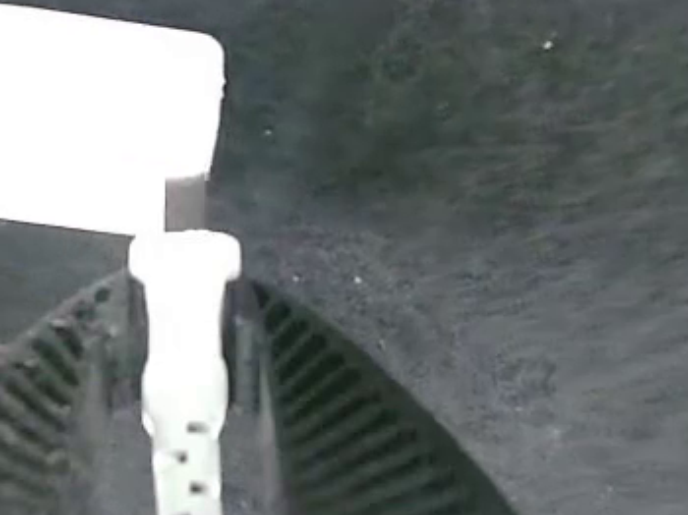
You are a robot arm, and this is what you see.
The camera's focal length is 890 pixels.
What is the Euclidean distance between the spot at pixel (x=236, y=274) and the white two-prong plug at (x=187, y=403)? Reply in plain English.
It's about 2.0 cm.
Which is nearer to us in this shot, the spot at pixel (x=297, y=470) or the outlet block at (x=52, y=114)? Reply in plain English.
The spot at pixel (x=297, y=470) is in front.
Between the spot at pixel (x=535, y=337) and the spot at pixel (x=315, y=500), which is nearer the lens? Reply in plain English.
Pretty sure it's the spot at pixel (x=315, y=500).
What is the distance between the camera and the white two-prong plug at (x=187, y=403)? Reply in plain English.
It's about 12.2 cm away.
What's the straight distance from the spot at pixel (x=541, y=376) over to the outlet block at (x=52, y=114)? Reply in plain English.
Estimated: 11.5 cm.
